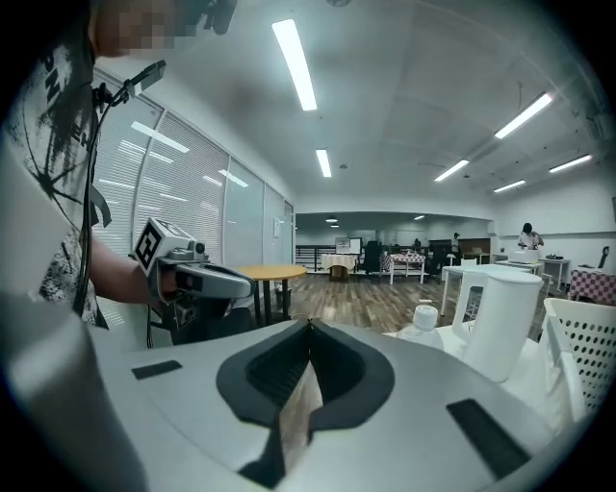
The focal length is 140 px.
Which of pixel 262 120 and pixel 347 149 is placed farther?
pixel 347 149

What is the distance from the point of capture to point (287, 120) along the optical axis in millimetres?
2443

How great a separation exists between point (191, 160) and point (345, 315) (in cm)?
286.9

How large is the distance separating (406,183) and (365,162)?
1.589 m

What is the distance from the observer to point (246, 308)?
1.245 meters

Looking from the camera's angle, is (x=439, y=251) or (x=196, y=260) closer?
(x=196, y=260)

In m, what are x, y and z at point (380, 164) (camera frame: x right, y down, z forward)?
(2.182, -2.577, 3.917)

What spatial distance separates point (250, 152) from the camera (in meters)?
2.329

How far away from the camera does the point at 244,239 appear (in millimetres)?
2325

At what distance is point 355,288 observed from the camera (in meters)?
3.347

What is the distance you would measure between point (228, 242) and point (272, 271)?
0.825m

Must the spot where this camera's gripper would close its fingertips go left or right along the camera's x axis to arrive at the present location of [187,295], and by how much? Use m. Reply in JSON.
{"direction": "left", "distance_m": 0.185}

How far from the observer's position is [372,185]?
4.378 metres

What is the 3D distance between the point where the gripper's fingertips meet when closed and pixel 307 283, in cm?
384.1

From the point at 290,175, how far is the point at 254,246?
299.1cm

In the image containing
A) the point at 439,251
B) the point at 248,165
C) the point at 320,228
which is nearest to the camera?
the point at 248,165

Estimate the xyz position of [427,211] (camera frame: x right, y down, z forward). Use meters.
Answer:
(3.880, -1.185, 3.987)

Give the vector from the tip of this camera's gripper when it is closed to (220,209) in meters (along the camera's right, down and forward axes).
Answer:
(-1.204, -0.565, 1.661)

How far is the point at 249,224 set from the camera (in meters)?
2.453

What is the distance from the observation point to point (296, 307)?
94.54 inches

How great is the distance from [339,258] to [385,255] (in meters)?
1.437

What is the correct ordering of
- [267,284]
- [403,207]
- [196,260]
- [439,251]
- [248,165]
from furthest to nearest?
[403,207]
[439,251]
[248,165]
[267,284]
[196,260]

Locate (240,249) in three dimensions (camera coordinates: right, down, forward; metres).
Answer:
(-1.118, 0.028, 2.196)

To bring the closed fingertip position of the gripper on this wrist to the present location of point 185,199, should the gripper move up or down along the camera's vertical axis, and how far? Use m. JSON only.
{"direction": "up", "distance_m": 0.566}

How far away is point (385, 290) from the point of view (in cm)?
309.9

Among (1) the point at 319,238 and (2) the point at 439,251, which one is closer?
(2) the point at 439,251

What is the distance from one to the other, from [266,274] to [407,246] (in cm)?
529.1
